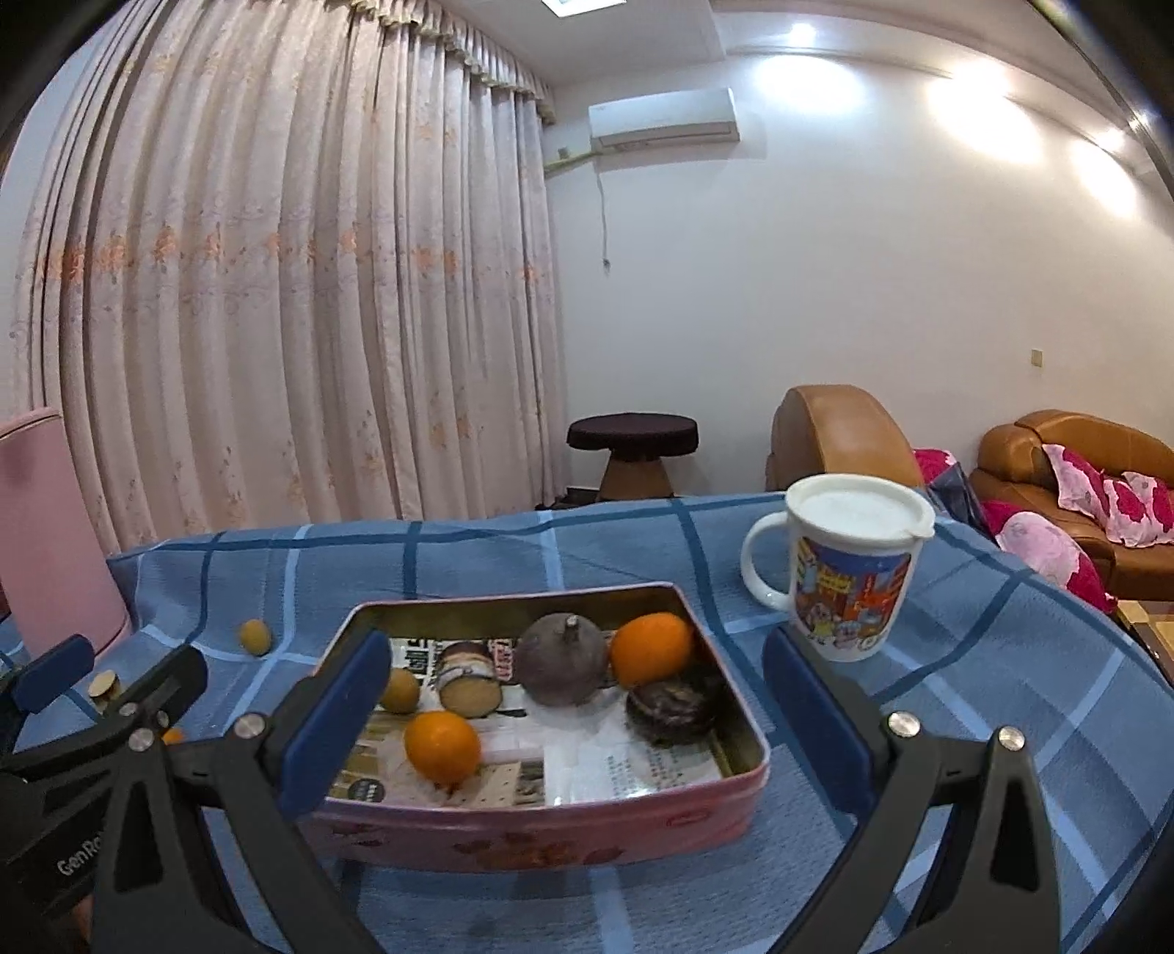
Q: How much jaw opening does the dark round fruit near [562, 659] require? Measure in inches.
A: 2.0 inches
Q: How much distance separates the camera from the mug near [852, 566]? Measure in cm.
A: 20.8 centimeters
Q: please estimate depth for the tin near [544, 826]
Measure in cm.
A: 12.3 centimeters
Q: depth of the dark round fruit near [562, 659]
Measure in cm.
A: 21.4 centimeters
